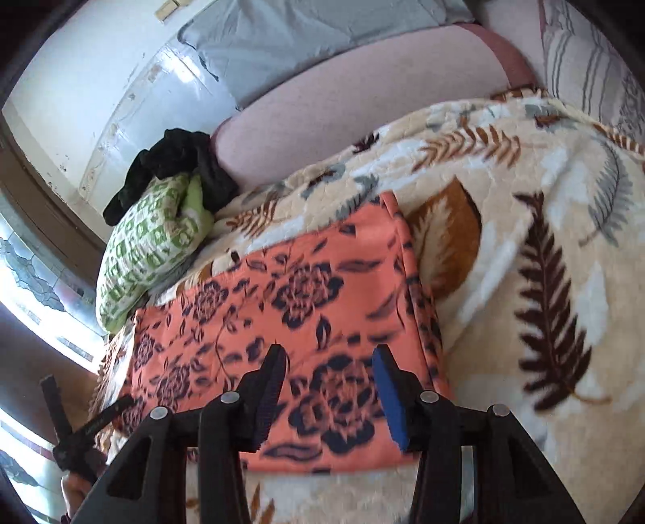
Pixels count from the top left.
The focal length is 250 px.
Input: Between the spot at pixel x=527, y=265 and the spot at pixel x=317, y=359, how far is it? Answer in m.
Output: It's about 0.193 metres.
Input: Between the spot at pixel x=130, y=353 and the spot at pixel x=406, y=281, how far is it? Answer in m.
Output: It's about 0.647 metres.
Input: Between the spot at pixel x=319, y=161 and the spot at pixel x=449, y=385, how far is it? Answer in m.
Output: It's about 0.423 metres.
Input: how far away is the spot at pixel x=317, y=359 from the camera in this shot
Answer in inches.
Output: It's about 7.4 inches away.
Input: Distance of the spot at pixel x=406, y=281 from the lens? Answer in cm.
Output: 18.3 centimetres, roughly.
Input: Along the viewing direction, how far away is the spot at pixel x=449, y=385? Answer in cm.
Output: About 14.6 centimetres.
